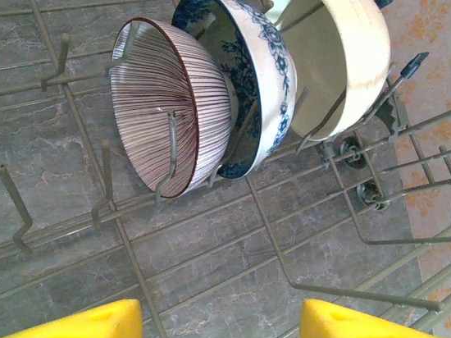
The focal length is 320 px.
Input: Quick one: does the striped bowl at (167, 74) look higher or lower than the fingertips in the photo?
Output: higher
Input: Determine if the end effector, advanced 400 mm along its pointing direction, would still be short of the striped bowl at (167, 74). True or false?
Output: false
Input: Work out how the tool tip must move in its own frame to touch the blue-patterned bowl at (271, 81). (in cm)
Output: right 2.6 cm, up 5.2 cm and forward 10.9 cm
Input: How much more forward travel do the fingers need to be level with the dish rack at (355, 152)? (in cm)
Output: around 23.5 cm
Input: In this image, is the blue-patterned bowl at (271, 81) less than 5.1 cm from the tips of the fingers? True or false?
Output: false
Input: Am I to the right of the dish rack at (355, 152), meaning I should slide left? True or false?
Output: false
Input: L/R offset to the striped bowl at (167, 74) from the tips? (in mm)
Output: left 40 mm
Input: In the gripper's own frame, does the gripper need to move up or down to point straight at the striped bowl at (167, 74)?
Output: up
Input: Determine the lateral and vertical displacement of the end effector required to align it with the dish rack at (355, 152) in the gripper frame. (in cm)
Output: right 13.3 cm and down 2.9 cm
